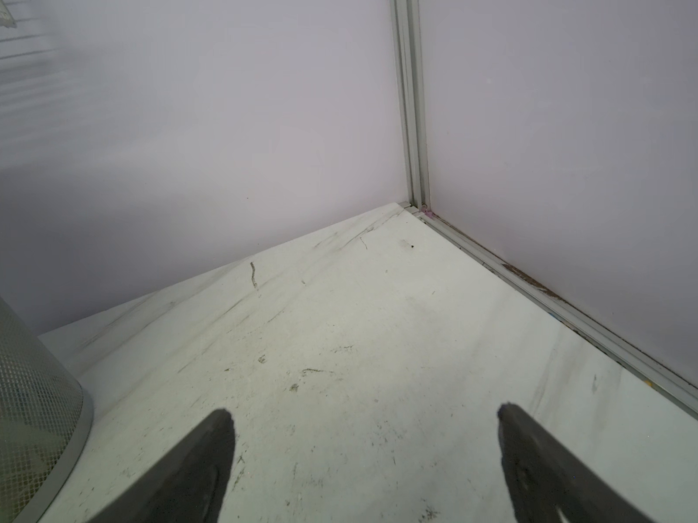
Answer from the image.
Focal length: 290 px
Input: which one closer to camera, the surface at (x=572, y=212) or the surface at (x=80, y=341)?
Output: the surface at (x=572, y=212)
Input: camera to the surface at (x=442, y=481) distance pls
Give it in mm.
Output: 204 millimetres
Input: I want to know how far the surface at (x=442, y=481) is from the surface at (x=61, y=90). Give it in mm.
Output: 543 millimetres
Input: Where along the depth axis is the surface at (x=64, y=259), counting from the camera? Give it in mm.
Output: 434 millimetres
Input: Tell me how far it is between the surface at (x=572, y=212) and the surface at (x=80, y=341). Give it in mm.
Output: 629 millimetres
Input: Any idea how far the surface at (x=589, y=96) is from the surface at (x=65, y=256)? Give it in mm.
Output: 656 millimetres
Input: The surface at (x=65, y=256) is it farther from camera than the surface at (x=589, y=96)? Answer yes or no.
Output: yes
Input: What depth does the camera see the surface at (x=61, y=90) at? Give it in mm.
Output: 355 millimetres
